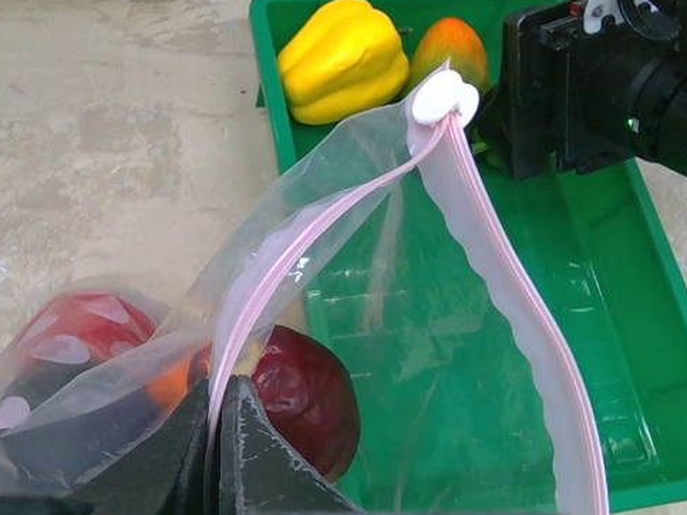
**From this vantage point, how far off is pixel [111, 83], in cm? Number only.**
44.8

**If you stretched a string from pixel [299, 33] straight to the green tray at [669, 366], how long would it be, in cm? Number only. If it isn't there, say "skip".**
33.0

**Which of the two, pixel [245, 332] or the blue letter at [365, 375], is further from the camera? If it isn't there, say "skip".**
skip

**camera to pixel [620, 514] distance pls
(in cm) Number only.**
41.3

